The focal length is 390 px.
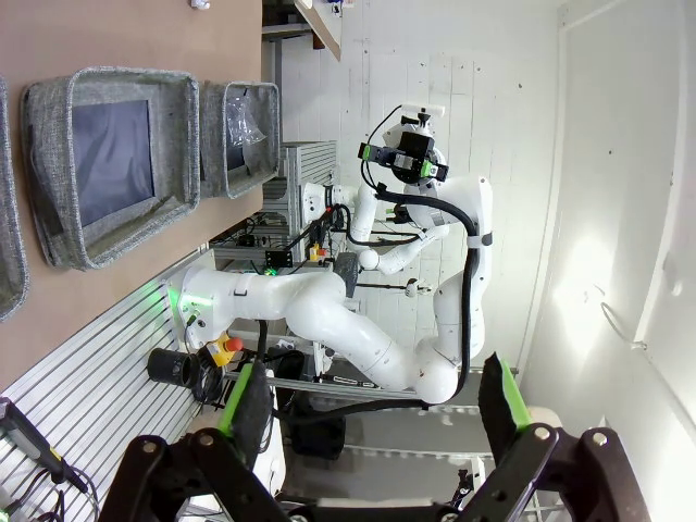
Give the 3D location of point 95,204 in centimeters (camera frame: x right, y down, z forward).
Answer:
(-34.1, -8.2, 44.4)

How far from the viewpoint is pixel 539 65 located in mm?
2925

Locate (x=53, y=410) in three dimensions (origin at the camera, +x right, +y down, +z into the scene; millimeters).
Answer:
(-505, 243, 501)

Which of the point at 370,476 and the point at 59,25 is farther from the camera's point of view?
the point at 370,476

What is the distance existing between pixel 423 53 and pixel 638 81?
192.5 centimetres

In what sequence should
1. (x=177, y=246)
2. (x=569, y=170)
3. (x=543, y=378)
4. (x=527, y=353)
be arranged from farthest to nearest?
(x=527, y=353), (x=543, y=378), (x=569, y=170), (x=177, y=246)

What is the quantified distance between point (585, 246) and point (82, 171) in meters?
3.094

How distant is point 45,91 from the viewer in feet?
0.939

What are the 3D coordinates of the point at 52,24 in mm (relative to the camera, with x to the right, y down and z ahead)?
(-354, -287, 301)

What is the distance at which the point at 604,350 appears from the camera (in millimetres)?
2258

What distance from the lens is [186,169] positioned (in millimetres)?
588

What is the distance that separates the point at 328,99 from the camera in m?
3.416

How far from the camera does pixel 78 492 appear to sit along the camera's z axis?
517mm

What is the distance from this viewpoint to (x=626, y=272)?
80.06 inches

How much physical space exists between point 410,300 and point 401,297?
0.310 feet

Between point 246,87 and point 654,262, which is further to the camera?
point 654,262

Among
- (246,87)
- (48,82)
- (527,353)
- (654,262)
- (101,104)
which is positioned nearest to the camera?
(48,82)

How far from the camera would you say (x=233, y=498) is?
0.078 metres

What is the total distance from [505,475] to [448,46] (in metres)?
3.670

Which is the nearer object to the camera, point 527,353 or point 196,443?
point 196,443

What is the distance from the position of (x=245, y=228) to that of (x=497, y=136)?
230.9cm

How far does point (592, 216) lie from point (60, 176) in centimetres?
305.7

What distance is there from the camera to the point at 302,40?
3247 mm
